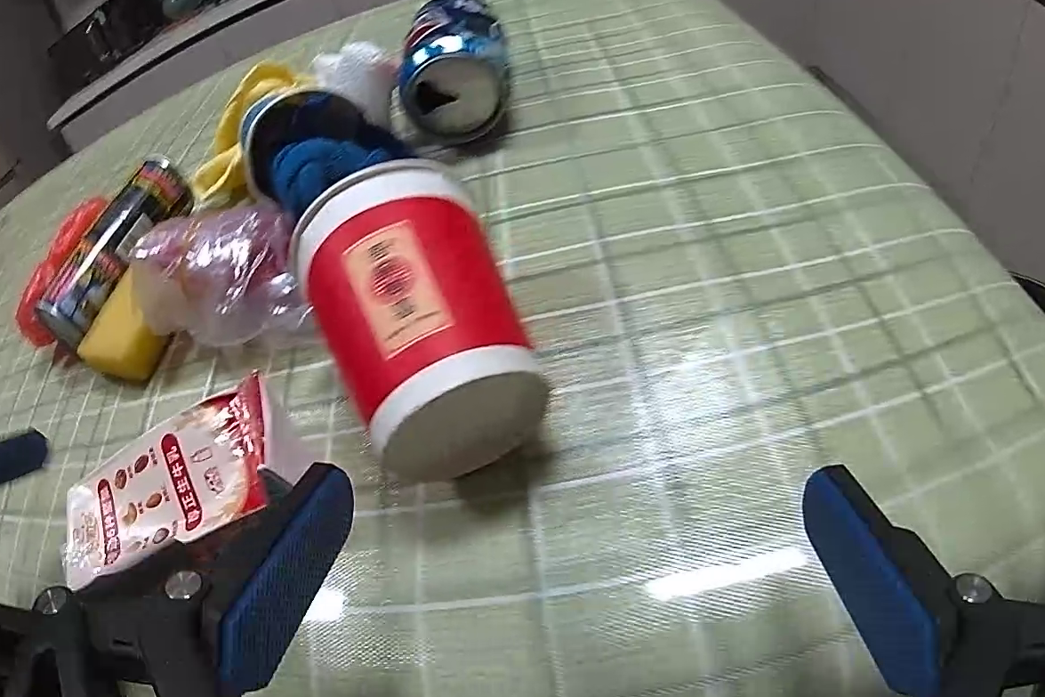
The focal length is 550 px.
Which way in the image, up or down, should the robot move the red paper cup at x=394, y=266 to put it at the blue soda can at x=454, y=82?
Up
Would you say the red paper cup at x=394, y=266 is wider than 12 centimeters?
No
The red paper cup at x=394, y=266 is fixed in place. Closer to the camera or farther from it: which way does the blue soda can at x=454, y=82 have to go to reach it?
Closer
